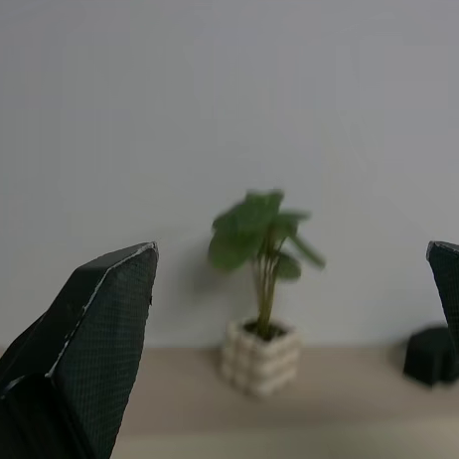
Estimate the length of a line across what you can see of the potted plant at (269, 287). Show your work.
Physical size ≈ 28.8 cm
Edges: (258, 192), (281, 386)
Size in the image = √((281 − 258)² + (386 − 192)²) = 195 px
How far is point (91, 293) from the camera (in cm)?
6.7
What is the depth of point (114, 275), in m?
0.07
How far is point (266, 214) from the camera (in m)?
0.52
